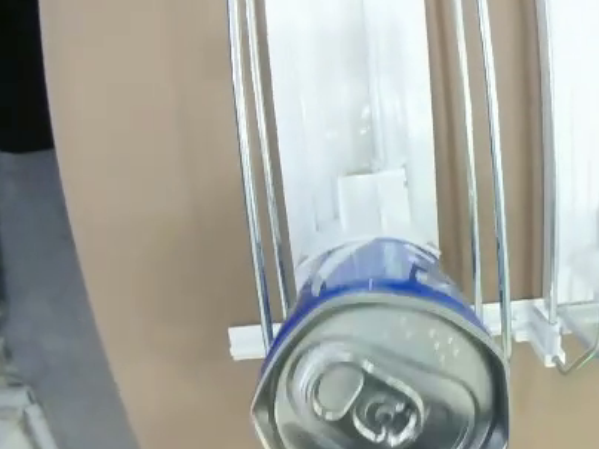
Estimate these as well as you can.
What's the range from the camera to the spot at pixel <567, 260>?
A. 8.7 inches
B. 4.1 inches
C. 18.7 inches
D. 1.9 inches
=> A
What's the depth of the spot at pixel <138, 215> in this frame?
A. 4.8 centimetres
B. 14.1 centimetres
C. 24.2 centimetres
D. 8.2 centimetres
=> C
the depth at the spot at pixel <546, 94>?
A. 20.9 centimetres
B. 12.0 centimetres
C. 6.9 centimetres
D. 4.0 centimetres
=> A
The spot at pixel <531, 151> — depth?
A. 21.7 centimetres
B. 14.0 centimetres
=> A
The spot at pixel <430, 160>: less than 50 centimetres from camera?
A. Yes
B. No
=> A
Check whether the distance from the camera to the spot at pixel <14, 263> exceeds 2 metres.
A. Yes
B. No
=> B
